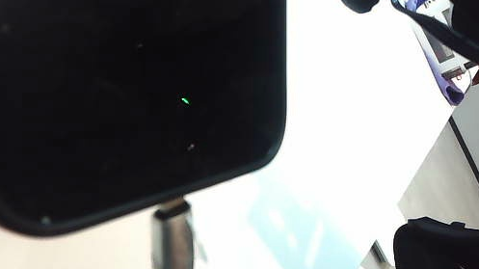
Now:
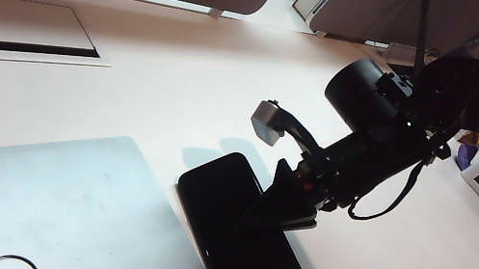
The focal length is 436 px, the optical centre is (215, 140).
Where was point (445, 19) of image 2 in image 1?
out of view
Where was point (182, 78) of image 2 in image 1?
out of view
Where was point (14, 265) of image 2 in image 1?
out of view
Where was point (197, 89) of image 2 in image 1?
out of view
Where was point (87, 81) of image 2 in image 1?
out of view
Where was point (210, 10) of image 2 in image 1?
out of view
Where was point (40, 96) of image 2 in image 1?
out of view
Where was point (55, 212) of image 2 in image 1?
out of view
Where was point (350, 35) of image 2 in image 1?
out of view
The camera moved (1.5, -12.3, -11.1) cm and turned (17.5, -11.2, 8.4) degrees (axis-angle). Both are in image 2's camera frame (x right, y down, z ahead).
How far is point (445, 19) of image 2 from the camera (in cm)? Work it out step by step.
Same point in image 1: out of view, so can't triangulate
Depth by eye ≈ 135.4 cm
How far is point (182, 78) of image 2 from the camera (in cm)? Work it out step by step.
Same point in image 1: out of view, so can't triangulate
Depth by eye ≈ 63.1 cm
